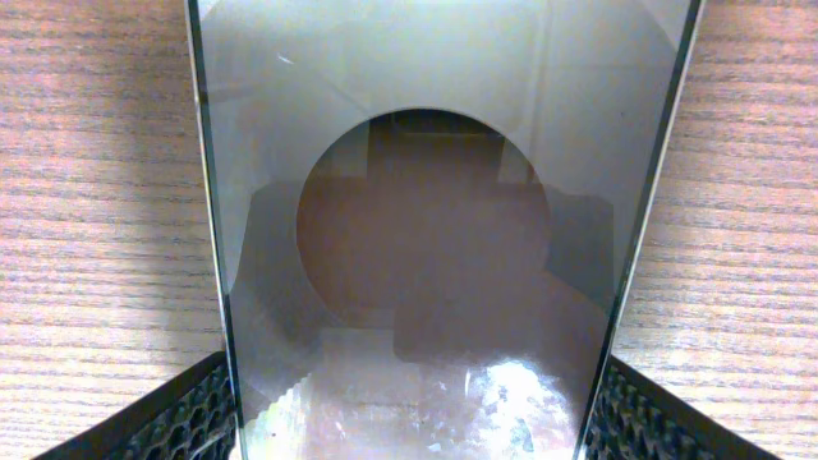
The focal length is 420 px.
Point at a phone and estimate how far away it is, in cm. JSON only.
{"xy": [436, 132], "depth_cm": 7.3}
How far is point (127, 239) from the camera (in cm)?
8.5
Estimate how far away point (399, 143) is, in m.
0.074
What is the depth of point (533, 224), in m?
0.079
